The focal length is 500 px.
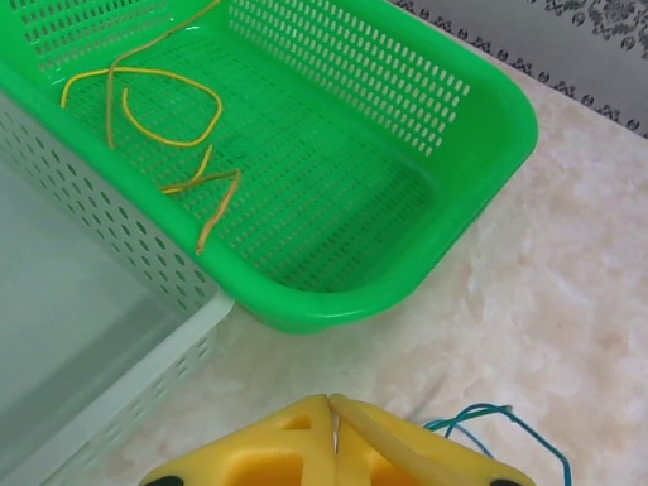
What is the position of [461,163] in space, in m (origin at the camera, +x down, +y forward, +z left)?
(-0.062, 0.389, -0.108)

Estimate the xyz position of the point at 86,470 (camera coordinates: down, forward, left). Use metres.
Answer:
(0.113, 0.247, 0.118)

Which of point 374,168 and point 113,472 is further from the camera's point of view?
point 374,168

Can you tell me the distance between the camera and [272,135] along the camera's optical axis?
1.370 ft

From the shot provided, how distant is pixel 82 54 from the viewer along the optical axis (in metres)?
0.42

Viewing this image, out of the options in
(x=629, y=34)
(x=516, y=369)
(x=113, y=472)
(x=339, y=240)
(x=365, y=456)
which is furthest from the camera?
(x=629, y=34)

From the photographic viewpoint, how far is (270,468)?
0.07m

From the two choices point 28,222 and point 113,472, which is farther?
point 28,222

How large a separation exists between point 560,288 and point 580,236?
6.4 cm

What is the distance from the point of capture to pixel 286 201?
37.9cm

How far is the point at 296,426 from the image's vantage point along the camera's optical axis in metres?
0.08

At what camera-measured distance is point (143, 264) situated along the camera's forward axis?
0.976 ft

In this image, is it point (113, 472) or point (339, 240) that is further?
point (339, 240)

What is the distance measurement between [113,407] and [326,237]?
19.9 cm

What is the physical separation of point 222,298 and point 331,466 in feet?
0.58

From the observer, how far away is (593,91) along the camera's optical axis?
59.0 cm

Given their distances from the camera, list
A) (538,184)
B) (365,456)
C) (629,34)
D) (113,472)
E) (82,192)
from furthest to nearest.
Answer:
(629,34) > (538,184) > (82,192) > (113,472) > (365,456)

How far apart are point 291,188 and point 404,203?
0.09 metres

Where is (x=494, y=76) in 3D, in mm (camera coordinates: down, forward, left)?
(-121, 357, -124)

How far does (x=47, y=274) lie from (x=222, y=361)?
126 millimetres

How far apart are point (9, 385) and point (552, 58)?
0.63 m

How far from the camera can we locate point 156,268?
288 mm

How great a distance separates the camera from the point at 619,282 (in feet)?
1.28
